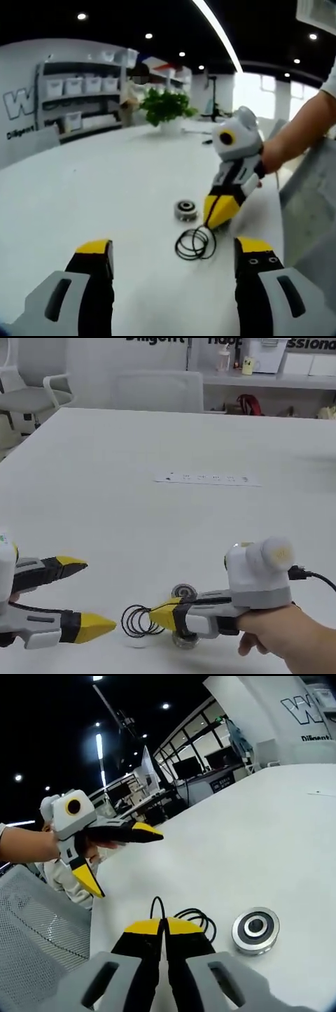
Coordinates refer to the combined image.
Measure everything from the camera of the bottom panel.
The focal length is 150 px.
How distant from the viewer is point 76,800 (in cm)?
19.4

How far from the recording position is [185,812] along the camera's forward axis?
2.020 ft

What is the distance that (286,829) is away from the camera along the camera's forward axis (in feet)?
0.641

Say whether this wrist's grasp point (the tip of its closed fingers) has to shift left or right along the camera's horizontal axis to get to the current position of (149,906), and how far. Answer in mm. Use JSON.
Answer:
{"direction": "left", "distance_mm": 22}

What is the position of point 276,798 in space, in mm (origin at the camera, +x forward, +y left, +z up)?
(318, -301, 128)

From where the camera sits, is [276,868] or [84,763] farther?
[84,763]

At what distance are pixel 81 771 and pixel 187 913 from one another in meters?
4.482

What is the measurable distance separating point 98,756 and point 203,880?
12.603 ft

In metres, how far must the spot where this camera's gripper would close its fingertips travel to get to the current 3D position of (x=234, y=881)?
0.102

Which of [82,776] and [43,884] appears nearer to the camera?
[43,884]

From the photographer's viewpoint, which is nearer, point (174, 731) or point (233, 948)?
point (233, 948)

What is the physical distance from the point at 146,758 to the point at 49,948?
87.7 cm

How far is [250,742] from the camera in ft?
5.616

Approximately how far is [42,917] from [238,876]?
30.5cm

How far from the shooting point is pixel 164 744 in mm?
4191

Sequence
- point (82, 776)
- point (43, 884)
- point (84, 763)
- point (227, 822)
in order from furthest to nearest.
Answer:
point (82, 776)
point (84, 763)
point (227, 822)
point (43, 884)

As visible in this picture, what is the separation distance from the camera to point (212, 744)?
10.087 feet

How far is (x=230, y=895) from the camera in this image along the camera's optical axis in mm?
155

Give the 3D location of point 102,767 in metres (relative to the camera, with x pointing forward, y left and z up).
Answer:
(3.561, 1.831, 2.222)

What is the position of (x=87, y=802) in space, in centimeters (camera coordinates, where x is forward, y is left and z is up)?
(21.4, 13.1, 7.0)

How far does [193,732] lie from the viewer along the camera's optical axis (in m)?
3.212

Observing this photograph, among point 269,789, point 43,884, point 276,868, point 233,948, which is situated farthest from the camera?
point 269,789

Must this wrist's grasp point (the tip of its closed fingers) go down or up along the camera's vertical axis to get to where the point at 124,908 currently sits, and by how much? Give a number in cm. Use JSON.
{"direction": "down", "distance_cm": 4.1}

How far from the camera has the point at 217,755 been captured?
2588 millimetres

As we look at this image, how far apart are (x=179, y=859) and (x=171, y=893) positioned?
92mm

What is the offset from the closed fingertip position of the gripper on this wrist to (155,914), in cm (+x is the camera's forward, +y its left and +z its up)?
(5.9, 1.1, -2.8)

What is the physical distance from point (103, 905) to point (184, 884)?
170 mm
